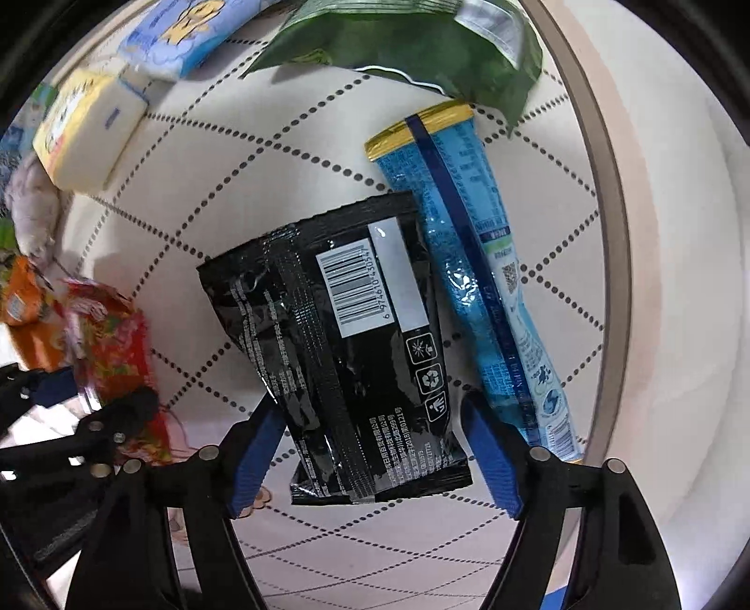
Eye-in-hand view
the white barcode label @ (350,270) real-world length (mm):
25
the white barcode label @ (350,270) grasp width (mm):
16
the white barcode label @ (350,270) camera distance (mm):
80
